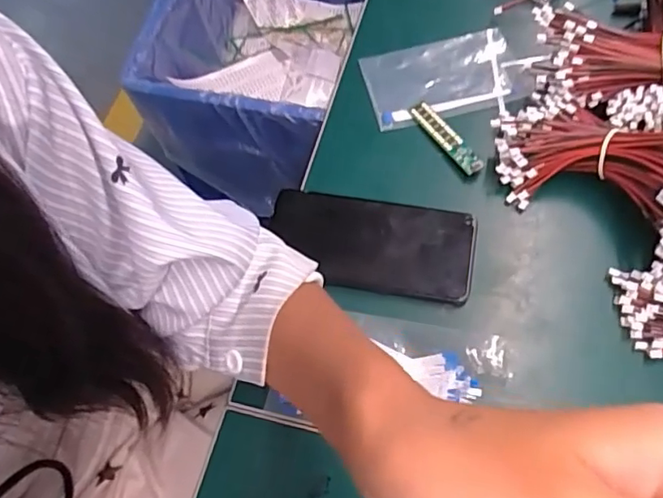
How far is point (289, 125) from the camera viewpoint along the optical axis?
67.0 centimetres

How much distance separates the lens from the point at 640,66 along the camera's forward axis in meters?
0.395

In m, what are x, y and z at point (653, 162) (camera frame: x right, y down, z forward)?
(0.221, -0.059, 0.364)

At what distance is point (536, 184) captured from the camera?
410mm

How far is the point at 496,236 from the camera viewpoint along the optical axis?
0.414 meters

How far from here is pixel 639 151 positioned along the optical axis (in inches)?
14.58

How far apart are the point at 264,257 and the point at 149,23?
56.9 centimetres

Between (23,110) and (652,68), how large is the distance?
1.328 feet

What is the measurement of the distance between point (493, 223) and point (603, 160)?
0.297 ft

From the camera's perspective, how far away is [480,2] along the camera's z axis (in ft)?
1.688

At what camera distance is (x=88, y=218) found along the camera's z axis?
0.881ft

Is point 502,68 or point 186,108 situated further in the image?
point 186,108

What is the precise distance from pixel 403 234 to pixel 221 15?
648mm

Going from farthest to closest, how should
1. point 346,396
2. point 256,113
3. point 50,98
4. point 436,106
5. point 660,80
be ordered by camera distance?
point 256,113
point 436,106
point 660,80
point 50,98
point 346,396

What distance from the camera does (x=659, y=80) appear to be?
1.305 feet

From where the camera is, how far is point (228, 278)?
29.7cm

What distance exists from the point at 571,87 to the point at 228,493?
37.6 cm

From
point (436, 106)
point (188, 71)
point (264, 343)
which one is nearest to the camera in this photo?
point (264, 343)

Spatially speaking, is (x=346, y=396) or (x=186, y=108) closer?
(x=346, y=396)

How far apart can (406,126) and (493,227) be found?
0.372 ft

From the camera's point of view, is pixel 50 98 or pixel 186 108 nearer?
pixel 50 98

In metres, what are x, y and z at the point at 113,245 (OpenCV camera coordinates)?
(-0.106, -0.002, 0.278)

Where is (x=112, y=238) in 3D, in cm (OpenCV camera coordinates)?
(-10.5, -0.5, 27.4)
